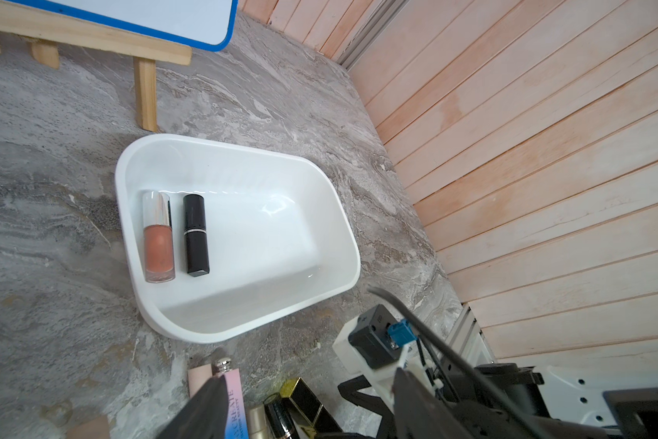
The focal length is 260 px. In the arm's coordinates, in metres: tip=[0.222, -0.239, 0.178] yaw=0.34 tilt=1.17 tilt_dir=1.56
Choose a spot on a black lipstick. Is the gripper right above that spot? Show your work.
Black lipstick: pixel (194, 237)
Where the gripper would land: (178, 402)
Offset right in the image: about -0.024 m, ignoring height (the point only appears right of the landing spot because of the viewpoint)
Offset up in the image: about 0.122 m
Image right, in the arm's axes = (cos(yaw), sin(yaw)) = (cos(0.34), sin(0.34)) = (0.943, 0.333)
Image up, in the arm's axes = (-sin(yaw), cos(yaw)) = (-0.333, 0.943)
Move = offset right * image right + offset up * image up = -0.024 * (0.943, 0.333) + 0.122 * (-0.333, 0.943) = (-0.063, 0.107) m
Target = tip + move = (0.222, -0.239) + (-0.063, 0.107) = (0.159, -0.132) m
Length of the move = sqrt((-0.063)^2 + 0.107^2) = 0.124 m
Lined up (within 0.02 m)? 0.124 >= 0.02, so no
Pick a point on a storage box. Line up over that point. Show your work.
Storage box: pixel (266, 240)
Where the gripper would land: (178, 402)
Offset right in the image: about 0.059 m
Offset up in the image: about 0.161 m
Image right, in the arm's axes = (cos(yaw), sin(yaw)) = (cos(0.34), sin(0.34)) = (0.943, 0.333)
Image up, in the arm's axes = (-sin(yaw), cos(yaw)) = (-0.333, 0.943)
Move = offset right * image right + offset up * image up = 0.059 * (0.943, 0.333) + 0.161 * (-0.333, 0.943) = (0.002, 0.171) m
Target = tip + move = (0.222, -0.239) + (0.002, 0.171) = (0.224, -0.068) m
Length of the move = sqrt(0.002^2 + 0.171^2) = 0.171 m
Already lined up (within 0.02 m)? 0.171 >= 0.02, so no
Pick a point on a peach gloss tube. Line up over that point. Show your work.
Peach gloss tube: pixel (158, 240)
Where the gripper would land: (178, 402)
Offset right in the image: about -0.051 m
Offset up in the image: about 0.107 m
Image right, in the arm's axes = (cos(yaw), sin(yaw)) = (cos(0.34), sin(0.34)) = (0.943, 0.333)
Image up, in the arm's axes = (-sin(yaw), cos(yaw)) = (-0.333, 0.943)
Move = offset right * image right + offset up * image up = -0.051 * (0.943, 0.333) + 0.107 * (-0.333, 0.943) = (-0.084, 0.084) m
Target = tip + move = (0.222, -0.239) + (-0.084, 0.084) = (0.138, -0.155) m
Length of the move = sqrt((-0.084)^2 + 0.084^2) = 0.119 m
Already lined up (within 0.02 m)? 0.119 >= 0.02, so no
